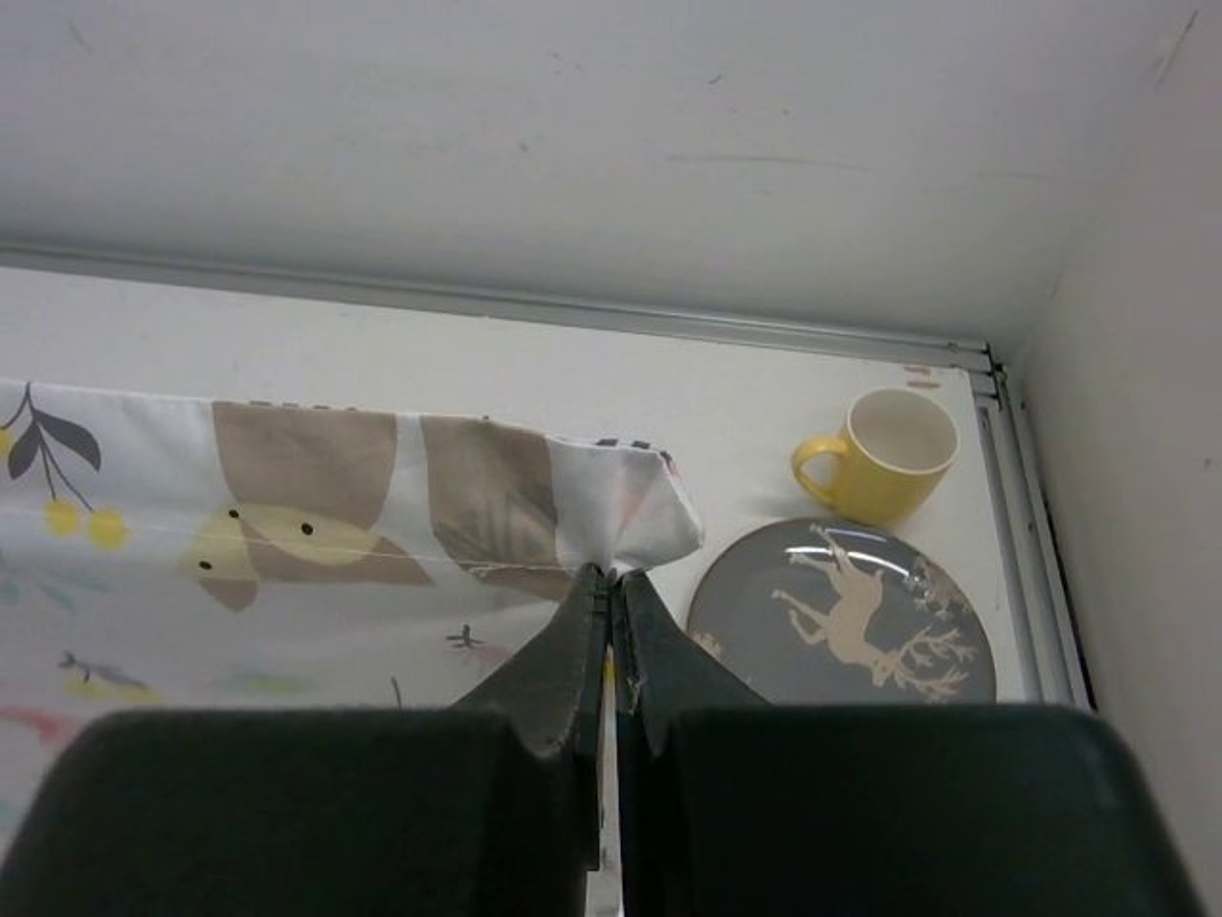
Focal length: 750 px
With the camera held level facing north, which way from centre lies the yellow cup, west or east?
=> east
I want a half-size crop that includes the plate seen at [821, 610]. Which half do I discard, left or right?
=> left
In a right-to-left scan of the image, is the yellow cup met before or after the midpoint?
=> before
